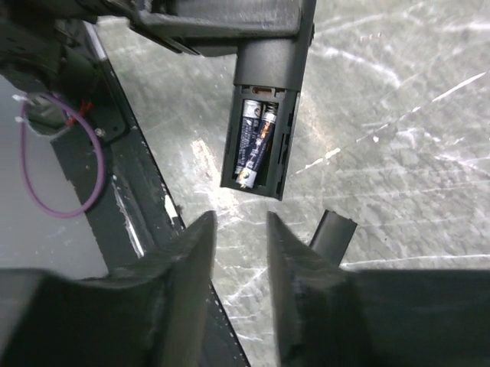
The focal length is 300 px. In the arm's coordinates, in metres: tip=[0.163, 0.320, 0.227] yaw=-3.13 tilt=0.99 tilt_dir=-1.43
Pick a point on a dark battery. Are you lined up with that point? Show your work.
Dark battery: at (247, 176)
Where the gripper would land if lowered straight down: (282, 215)
Error right in the image ≈ 0.000 m
Error up in the image ≈ 0.023 m
Image right, in the arm's axes = (cos(yaw), sin(yaw)) = (cos(-3.13), sin(-3.13)) = (-1.000, -0.012)
Image up, in the arm's axes = (-sin(yaw), cos(yaw)) = (0.012, -1.000)
Move = error right · image right + error up · image up = 0.000 · (-1.000, -0.012) + 0.023 · (0.012, -1.000) = (0.000, -0.023) m
New position = tip + move = (0.163, 0.320) + (0.000, -0.023) = (0.163, 0.297) m
Distance to move = √(0.000² + (-0.023)²) = 0.023 m
Lined up (within 0.02 m)? 0.023 ≥ 0.02, so no
